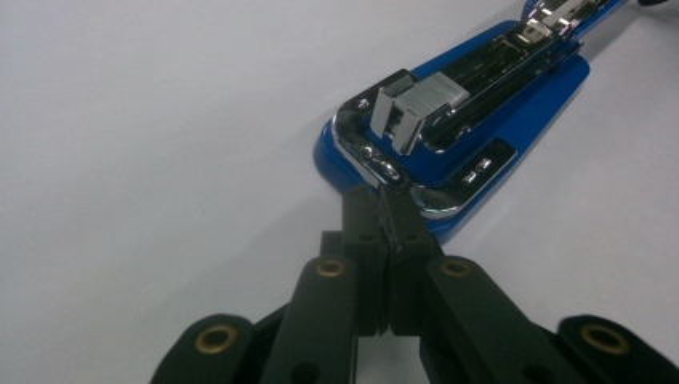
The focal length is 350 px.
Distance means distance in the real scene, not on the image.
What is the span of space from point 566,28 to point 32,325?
0.201m

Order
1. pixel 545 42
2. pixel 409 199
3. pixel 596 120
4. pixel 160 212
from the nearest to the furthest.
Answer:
pixel 409 199 < pixel 160 212 < pixel 545 42 < pixel 596 120

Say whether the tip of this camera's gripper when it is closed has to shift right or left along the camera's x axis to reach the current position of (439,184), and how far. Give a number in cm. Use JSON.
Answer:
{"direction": "right", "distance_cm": 2.1}

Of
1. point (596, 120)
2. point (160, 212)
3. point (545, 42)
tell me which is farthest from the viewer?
point (596, 120)

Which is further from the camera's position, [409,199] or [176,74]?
[176,74]

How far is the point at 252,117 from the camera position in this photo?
132 millimetres

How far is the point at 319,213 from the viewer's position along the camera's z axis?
0.115m

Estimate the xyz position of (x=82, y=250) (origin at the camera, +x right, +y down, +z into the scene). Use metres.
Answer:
(-0.074, 0.017, 0.099)

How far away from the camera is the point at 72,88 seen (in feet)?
0.421

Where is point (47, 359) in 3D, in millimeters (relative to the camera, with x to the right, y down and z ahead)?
(-72, 41, 85)

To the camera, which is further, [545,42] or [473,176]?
[545,42]

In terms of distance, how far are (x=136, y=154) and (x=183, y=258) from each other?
43 millimetres

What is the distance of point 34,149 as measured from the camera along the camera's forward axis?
0.373ft

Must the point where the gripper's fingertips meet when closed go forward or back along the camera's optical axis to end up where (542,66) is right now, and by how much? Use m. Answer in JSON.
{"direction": "forward", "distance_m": 0.020}

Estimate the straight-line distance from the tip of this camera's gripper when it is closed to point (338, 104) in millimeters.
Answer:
52

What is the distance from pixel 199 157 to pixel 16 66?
82 mm

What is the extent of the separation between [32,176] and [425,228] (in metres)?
0.121

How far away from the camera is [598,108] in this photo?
0.160 meters

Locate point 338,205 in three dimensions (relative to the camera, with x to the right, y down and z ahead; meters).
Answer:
(0.000, 0.004, 0.117)

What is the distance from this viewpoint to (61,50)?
138 millimetres

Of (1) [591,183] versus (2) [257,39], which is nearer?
(1) [591,183]

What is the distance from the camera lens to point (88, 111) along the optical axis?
0.124m

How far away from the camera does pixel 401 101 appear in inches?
3.55

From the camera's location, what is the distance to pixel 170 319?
0.093m

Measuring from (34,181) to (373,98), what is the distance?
0.112m

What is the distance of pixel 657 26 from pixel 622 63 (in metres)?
0.055

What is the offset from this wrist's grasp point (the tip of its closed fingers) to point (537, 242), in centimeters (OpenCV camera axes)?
(5.8, 1.0, 0.5)
